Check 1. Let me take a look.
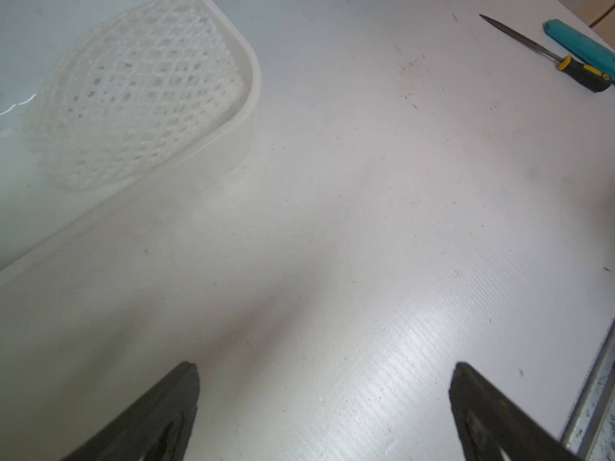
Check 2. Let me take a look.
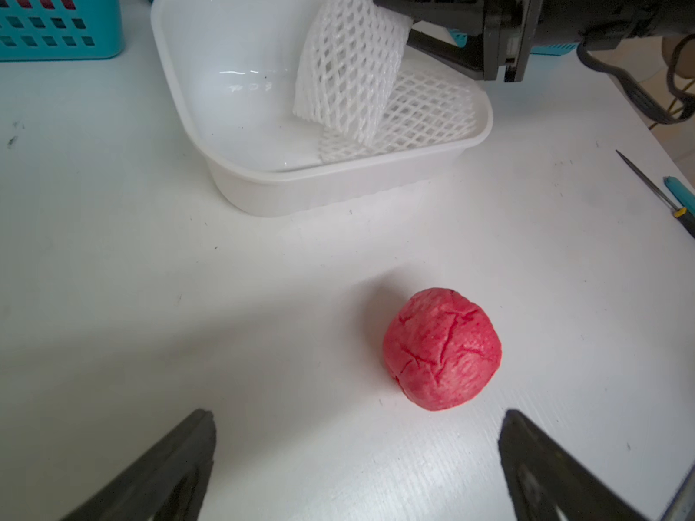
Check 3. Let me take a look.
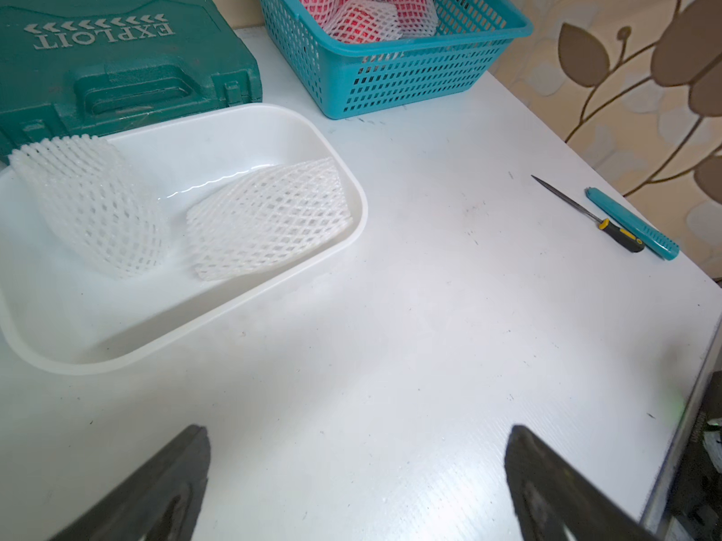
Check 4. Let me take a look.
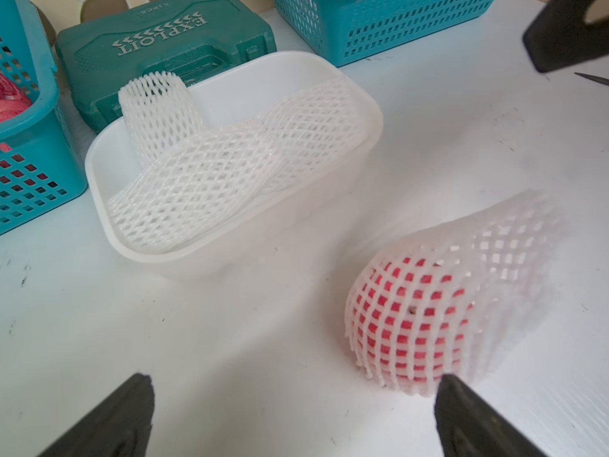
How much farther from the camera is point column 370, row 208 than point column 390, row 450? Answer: 0.091 meters
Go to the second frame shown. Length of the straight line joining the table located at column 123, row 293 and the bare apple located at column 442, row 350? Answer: 0.193 meters
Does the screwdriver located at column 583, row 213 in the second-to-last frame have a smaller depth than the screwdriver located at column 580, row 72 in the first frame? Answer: no
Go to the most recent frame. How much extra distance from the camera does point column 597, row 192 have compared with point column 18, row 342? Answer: 0.060 meters
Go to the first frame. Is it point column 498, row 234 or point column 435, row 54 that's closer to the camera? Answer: point column 498, row 234
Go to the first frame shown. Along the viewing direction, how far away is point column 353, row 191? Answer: 0.226 meters
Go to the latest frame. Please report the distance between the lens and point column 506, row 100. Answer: 0.359 meters
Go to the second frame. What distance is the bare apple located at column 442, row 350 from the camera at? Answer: 0.164 meters
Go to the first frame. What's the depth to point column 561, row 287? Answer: 0.223 meters
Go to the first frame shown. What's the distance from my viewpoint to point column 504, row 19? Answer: 0.308 meters
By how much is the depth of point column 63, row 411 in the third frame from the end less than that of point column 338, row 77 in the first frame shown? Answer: 0.099 meters
